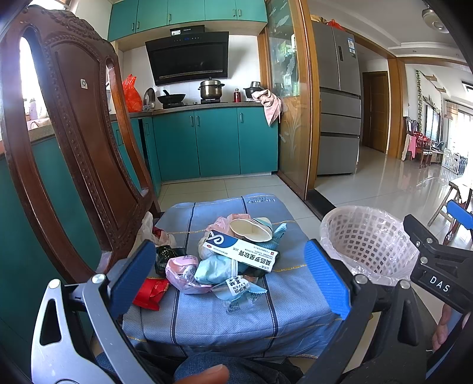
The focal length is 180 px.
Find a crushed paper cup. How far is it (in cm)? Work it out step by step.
Position in the image: (251, 229)
Endpoints: (232, 230), (272, 229)
Size in pixels = sqrt((272 - 232)^2 + (230 - 229)^2) = 40 px
Physical size: about 8.3 cm
Depth = focal length * physical size / size in pixels = 180 * 8.3 / 40 = 37.4 cm
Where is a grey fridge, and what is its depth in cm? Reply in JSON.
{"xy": [340, 118], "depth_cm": 161.1}
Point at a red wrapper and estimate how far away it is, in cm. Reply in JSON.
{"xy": [151, 292], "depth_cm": 25.3}
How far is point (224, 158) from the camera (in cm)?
184.0
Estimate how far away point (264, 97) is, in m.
1.649
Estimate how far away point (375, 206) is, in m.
1.254
